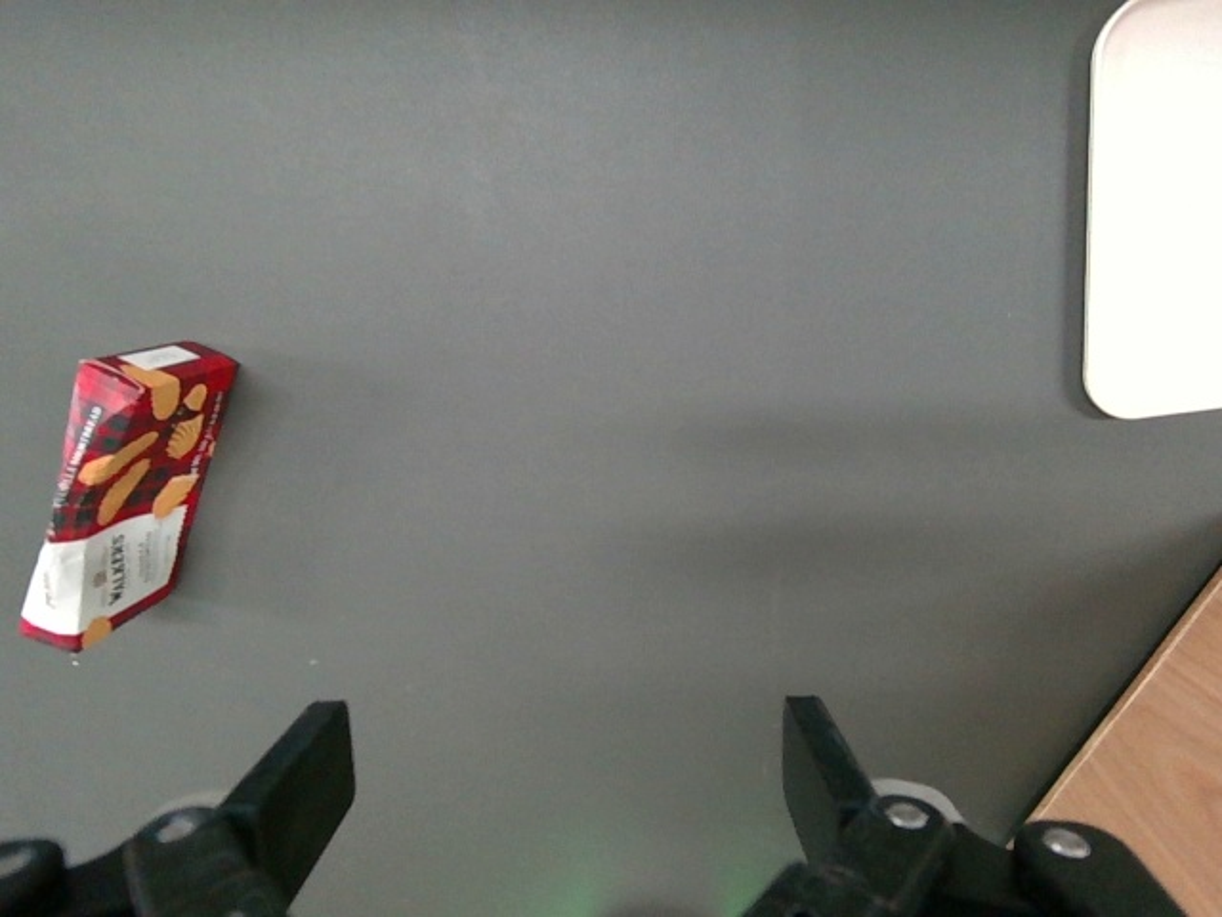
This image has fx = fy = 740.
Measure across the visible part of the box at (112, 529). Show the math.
Actual span: about 22.1 cm
Opposite edges: (79, 649), (163, 347)
Span in the image = sqrt((163 - 79)^2 + (649 - 347)^2) = 313 px
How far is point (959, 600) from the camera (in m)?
0.572
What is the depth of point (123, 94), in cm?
49.7
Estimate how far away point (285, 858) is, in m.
0.120
